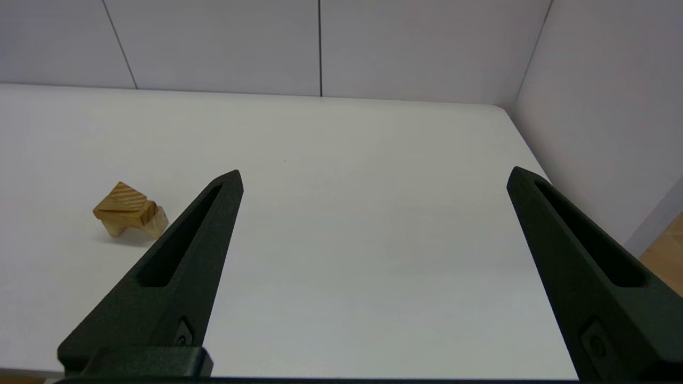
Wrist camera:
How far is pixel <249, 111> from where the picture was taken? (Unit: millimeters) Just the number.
651

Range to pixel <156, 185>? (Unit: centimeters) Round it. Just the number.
47

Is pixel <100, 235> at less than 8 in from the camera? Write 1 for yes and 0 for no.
0

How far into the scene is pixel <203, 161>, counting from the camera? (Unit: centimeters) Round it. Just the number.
52

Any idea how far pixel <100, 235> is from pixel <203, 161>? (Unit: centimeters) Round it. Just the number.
17

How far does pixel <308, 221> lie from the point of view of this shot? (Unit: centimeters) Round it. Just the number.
43

